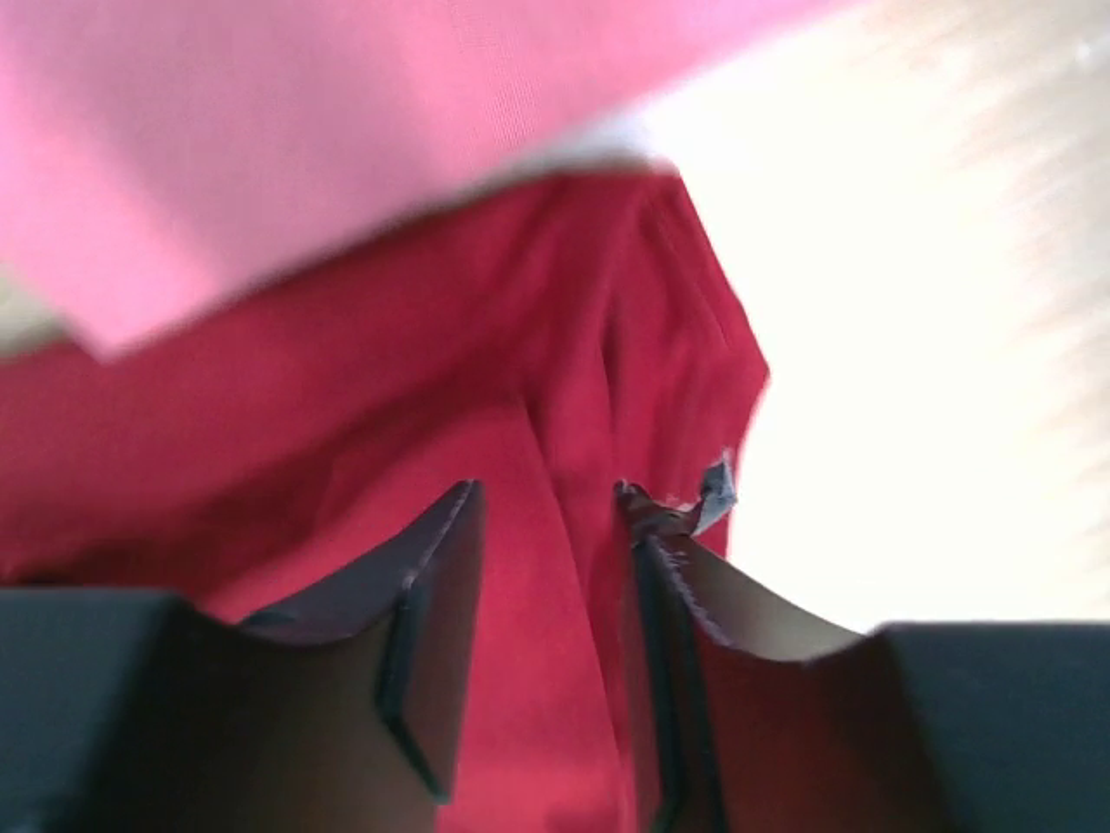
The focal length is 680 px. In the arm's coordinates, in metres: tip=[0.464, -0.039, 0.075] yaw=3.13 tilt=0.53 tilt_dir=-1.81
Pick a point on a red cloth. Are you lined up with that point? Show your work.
Red cloth: pixel (545, 342)
Where the gripper would land: (527, 426)
Gap right in the picture ≈ 0.006 m
Gap up in the picture ≈ 0.024 m
Picture right, in the arm's axes = (cos(yaw), sin(yaw)) = (cos(3.13), sin(3.13)) = (-1.000, 0.012)
Picture up, in the arm's axes = (-sin(yaw), cos(yaw)) = (-0.012, -1.000)
Move = gap right × picture right + gap up × picture up = 0.006 × (-1.000, 0.012) + 0.024 × (-0.012, -1.000) = (-0.006, -0.024) m
Goal = tip + move = (0.464, -0.039) + (-0.006, -0.024) = (0.458, -0.063) m
Distance to move = √((-0.006)² + (-0.024)²) = 0.025 m
Lined up (within 0.02 m)? 0.025 ≥ 0.02, so no
